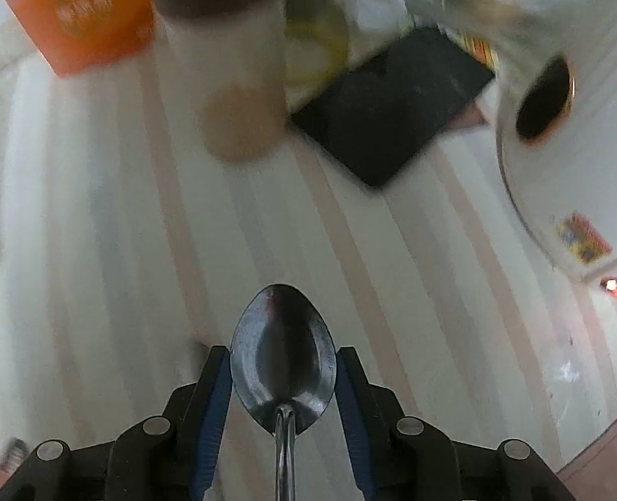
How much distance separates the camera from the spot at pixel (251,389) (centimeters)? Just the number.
10.8

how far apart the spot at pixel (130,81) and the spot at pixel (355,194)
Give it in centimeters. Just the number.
20.7

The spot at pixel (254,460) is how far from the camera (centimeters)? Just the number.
16.8

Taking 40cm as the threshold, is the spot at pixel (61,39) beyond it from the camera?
nope

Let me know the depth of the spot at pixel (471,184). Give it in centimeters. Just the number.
22.4

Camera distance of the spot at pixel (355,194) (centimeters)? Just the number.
22.0

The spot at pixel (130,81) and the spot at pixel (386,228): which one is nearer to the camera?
spot at pixel (386,228)

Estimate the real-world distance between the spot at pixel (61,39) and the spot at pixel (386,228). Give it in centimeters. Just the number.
30.3

